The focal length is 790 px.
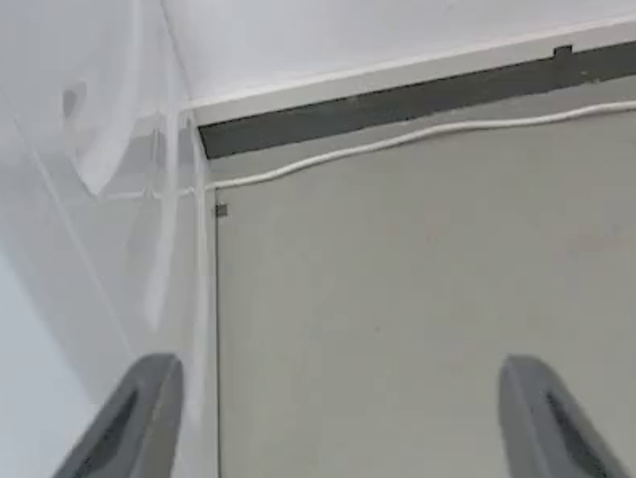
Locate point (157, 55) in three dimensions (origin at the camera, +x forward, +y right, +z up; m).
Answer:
(0.691, -0.138, 0.156)

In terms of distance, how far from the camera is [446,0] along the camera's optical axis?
814 millimetres

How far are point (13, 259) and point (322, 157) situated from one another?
0.600m

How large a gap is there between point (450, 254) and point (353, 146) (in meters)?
0.205

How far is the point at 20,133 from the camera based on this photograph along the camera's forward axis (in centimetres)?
30.9

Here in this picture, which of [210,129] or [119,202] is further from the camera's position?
[210,129]

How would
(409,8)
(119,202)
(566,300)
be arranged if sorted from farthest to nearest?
(409,8)
(566,300)
(119,202)

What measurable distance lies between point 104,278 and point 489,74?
1.919 ft

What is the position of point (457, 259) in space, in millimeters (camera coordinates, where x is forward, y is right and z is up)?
(718, 126, -18)

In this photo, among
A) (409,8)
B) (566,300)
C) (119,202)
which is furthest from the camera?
(409,8)

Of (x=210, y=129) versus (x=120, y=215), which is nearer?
(x=120, y=215)

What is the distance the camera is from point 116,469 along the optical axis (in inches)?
3.40

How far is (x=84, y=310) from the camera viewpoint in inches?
13.44

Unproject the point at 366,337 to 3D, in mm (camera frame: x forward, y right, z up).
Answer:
(663, 40, -84)

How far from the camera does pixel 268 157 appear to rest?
89.4 centimetres

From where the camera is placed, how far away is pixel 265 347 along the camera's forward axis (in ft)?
2.213

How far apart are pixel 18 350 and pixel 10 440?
0.200ft

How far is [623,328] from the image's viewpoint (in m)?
0.625

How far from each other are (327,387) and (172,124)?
0.259m

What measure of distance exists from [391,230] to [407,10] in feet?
0.744

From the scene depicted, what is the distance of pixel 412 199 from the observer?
0.793 m

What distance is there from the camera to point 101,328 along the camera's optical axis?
1.174ft
